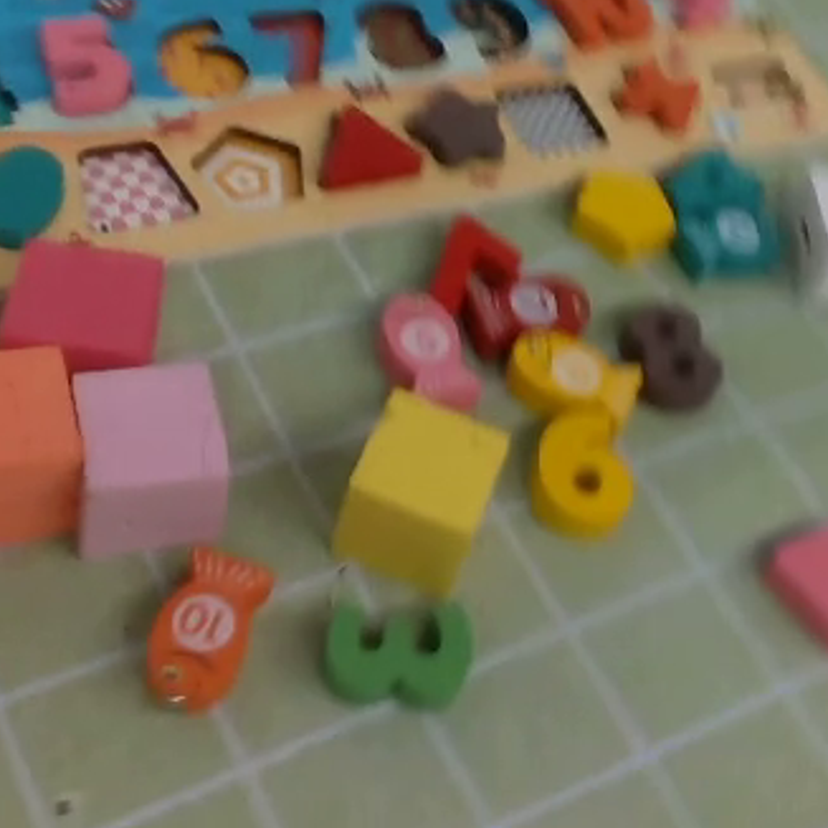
- Looking at this photo, what's the depth of the yellow cube near <424, 489>?
- 0.391 meters
- What would a ruler say the orange fish near <211, 631> is, lengthwise?
- 0.040 meters
- Set the gripper width for the orange fish near <211, 631>: how wide is it?
- 0.023 meters
